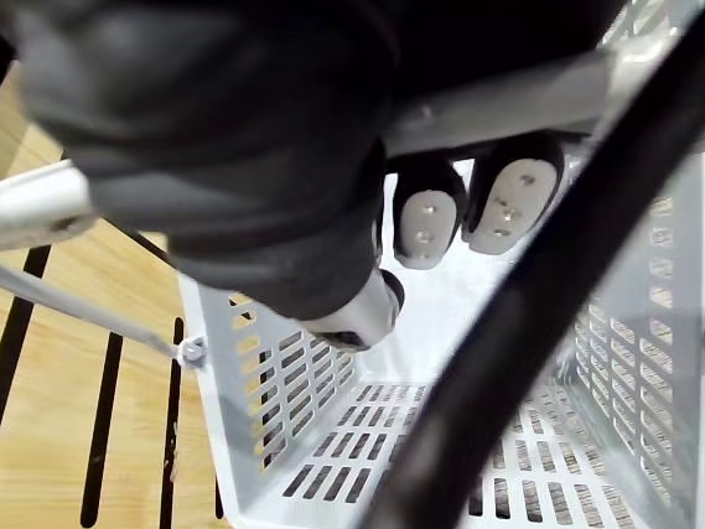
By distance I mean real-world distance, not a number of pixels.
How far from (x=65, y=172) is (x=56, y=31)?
1.74 inches

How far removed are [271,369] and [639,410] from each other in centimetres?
24.6

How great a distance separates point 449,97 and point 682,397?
19.7 centimetres

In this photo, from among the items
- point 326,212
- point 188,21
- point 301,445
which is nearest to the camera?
point 188,21

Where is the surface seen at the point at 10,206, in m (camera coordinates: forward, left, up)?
(0.086, 0.078, 0.013)

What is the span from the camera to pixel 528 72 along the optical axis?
0.234 feet

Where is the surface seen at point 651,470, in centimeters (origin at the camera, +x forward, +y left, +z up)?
(19.8, -16.5, -11.4)

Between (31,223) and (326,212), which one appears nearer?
(326,212)

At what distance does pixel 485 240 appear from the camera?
0.103 meters

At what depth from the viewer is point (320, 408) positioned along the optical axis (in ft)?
1.138

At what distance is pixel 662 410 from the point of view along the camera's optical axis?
0.190 meters

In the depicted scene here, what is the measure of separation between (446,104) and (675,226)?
160 mm

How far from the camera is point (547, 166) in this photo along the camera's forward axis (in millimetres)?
80

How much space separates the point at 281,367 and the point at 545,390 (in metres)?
0.243

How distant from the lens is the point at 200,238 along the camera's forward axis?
0.063 m

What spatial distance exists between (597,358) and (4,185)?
0.325 metres

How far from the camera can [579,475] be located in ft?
0.798

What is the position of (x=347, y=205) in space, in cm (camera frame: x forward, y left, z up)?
(6.6, 0.1, 1.0)

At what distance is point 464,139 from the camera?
79mm

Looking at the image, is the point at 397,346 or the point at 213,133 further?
the point at 397,346

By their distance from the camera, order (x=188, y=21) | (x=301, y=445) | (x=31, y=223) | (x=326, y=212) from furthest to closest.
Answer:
(x=301, y=445)
(x=31, y=223)
(x=326, y=212)
(x=188, y=21)

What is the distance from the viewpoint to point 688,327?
0.549 ft
